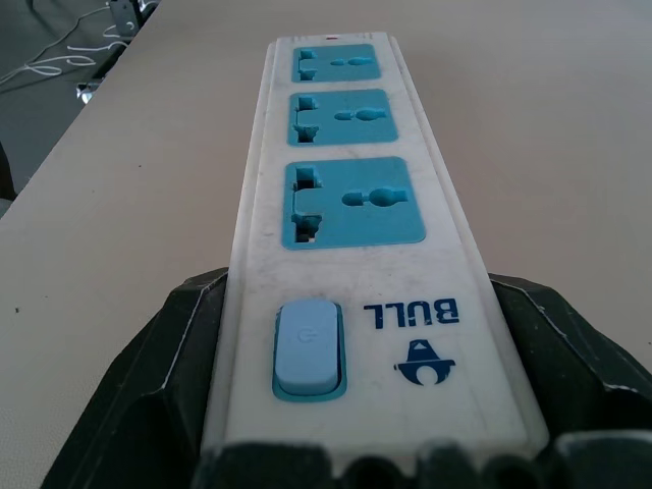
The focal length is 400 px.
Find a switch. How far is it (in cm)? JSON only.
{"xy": [305, 348], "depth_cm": 7.1}
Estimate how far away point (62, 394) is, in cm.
11.2
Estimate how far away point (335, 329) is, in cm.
7.3
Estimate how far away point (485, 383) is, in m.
0.07
